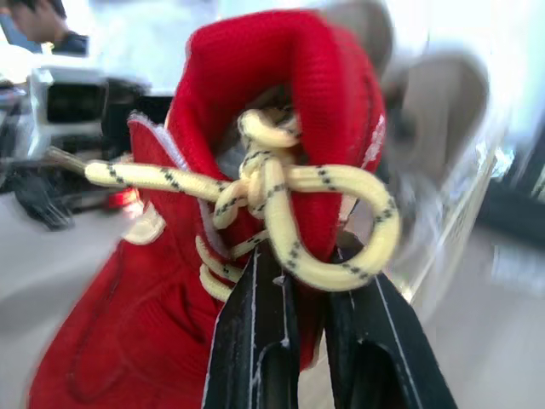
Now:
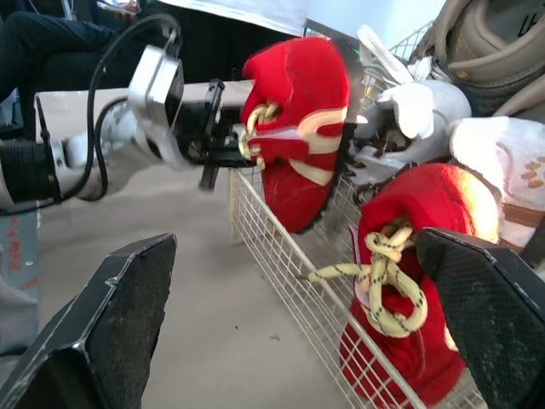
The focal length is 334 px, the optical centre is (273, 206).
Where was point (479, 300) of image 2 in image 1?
on the gripper
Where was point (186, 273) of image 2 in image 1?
hidden
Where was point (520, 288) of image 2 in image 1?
on the gripper
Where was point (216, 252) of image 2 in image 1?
hidden
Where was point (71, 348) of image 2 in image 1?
on the gripper
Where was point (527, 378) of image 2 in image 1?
on the gripper
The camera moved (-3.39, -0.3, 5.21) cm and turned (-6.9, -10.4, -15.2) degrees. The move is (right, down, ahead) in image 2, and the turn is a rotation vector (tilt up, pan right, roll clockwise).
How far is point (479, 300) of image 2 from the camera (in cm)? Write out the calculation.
Same point in image 1: it moves with the camera, so can't triangulate
Depth by eye ≈ 7.4 cm
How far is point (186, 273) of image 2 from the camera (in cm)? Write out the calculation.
Same point in image 1: hidden, so can't triangulate
Depth by eye ≈ 32.6 cm
